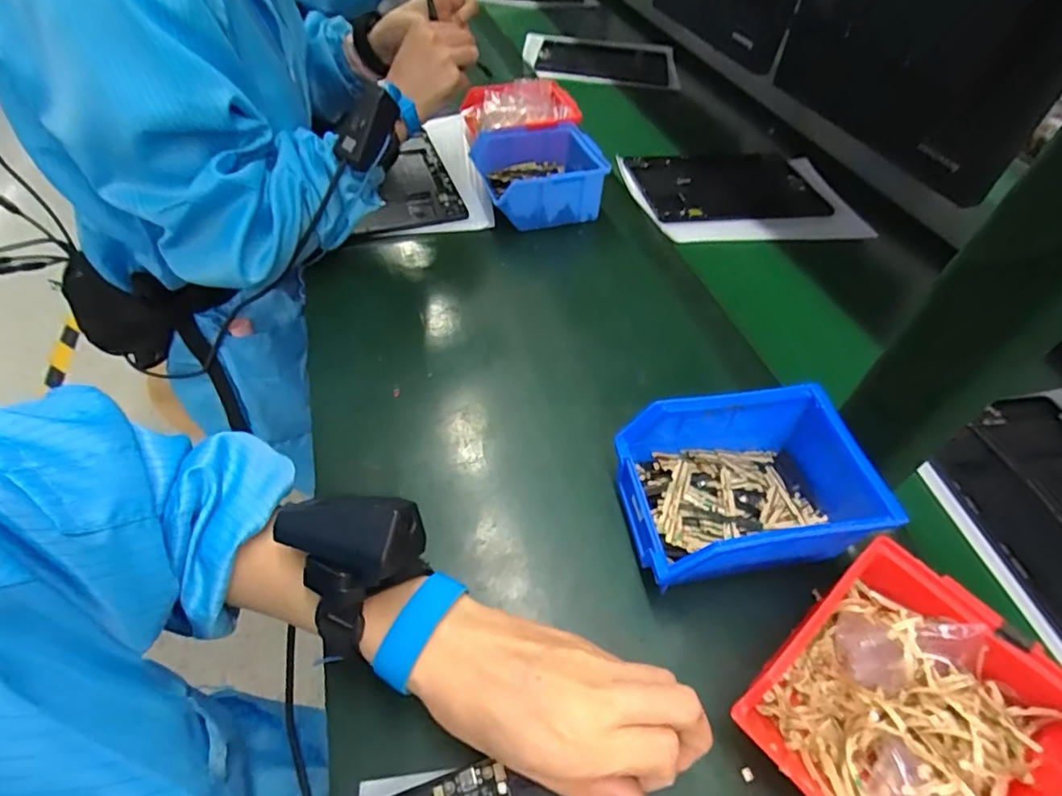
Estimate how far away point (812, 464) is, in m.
0.315
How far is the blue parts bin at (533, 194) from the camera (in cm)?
62.7
